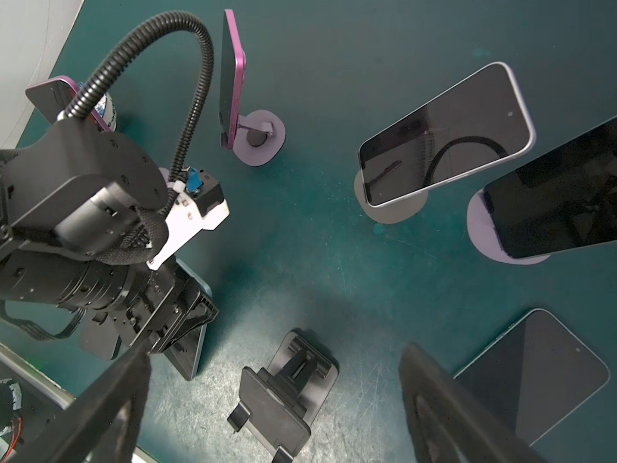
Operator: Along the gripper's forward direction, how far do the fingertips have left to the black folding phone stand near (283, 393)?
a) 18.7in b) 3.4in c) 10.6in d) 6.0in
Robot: b
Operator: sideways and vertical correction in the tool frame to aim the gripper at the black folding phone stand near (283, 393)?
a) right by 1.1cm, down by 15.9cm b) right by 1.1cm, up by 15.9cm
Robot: a
